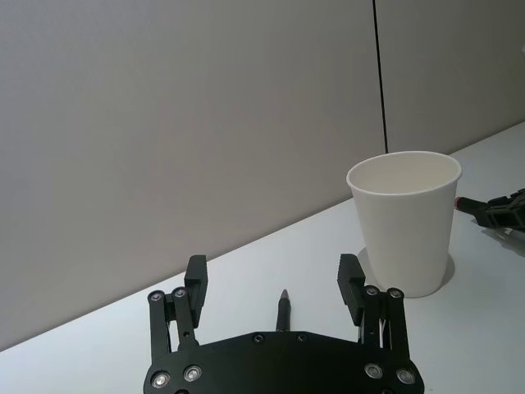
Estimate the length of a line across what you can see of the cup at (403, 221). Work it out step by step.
True size ≈ 7.6 cm
Edges: (358, 214), (450, 229)
Apparent size = √((450 − 358)² + (229 − 214)²) = 93 px
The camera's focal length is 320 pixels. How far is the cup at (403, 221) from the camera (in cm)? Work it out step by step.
Distance = focal length × true size / apparent size = 320 × 7.6 / 93 = 26.2 cm
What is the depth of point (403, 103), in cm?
47.6
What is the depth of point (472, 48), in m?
0.494
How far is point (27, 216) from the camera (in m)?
0.332
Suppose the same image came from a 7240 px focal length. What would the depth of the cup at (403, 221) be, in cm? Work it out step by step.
Distance = focal length × true size / apparent size = 7240 × 7.6 / 93 = 591.7 cm
